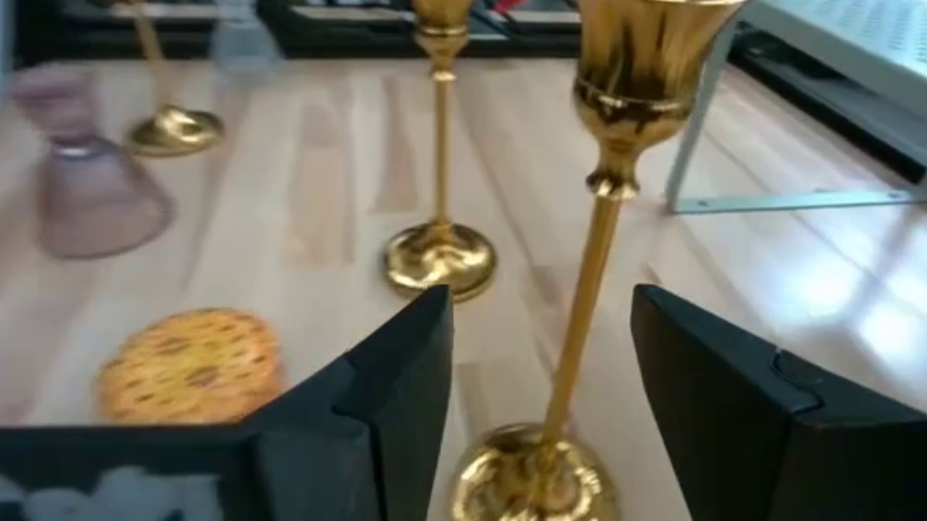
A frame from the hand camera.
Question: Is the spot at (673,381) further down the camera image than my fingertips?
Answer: yes

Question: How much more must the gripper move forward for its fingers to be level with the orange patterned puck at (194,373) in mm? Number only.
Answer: 68

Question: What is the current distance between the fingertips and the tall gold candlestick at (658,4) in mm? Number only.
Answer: 61

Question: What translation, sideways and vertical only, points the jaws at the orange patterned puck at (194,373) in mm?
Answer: left by 125, then down by 65

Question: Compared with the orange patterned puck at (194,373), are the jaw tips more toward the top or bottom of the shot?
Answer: top

